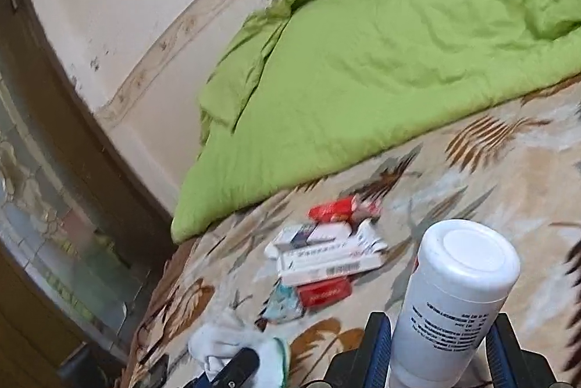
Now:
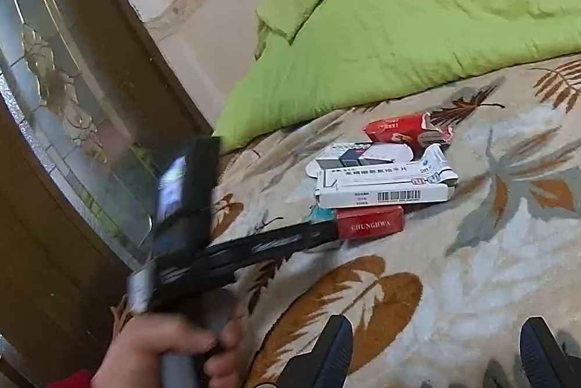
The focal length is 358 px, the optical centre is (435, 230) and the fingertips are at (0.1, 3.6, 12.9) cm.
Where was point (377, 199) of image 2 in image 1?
[327, 273]
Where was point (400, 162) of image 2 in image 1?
[340, 239]
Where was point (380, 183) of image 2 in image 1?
[327, 260]
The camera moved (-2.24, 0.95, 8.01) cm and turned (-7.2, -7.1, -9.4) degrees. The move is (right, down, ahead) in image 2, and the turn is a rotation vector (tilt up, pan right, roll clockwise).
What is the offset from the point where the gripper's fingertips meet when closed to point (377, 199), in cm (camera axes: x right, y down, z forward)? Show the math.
Match in image 1: (327, 273)
Lens distortion: too large to triangulate
Depth by eye ≈ 30.0 cm
Right of the camera = (x - centre x) · depth / focal length = (377 - 435) · 30.0 / 358 = -4.9 cm
Down from the camera = (y - centre y) · depth / focal length = (199 - 230) · 30.0 / 358 = -2.6 cm
Offset = (right, down, depth) - fingertips = (-4.9, -2.6, 30.0) - (0.1, 3.6, 12.9) = (-5.0, -6.2, 17.1) cm
Is that point where the fingertips would close? no
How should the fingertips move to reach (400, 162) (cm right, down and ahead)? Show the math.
Match in image 1: (340, 239)
Lens distortion: small
Without the rotation = (340, 239) rotated by (7.2, 7.1, 9.4) degrees = (389, 183)
Shift in y = 183 - 162 = 21 px
Pixels from centre = 183 - 230 = -47 px
Depth = (focal length · move down - pixels from centre · move ahead) / shift = (358 · 0.95 - (-47) · 8.01) / 21 = (340.1 - (-376.47)) / 21 = 716.57 / 21 = 34.1 cm
Right of the camera = (x - centre x) · depth / focal length = (400 - 435) · 34.1 / 358 = -3.3 cm
Down from the camera = (y - centre y) · depth / focal length = (162 - 230) · 34.1 / 358 = -6.5 cm
Offset = (right, down, depth) - fingertips = (-3.3, -6.5, 34.1) - (0.1, 3.6, 12.9) = (-3.4, -10.1, 21.2) cm
Is that point where the fingertips would close? no
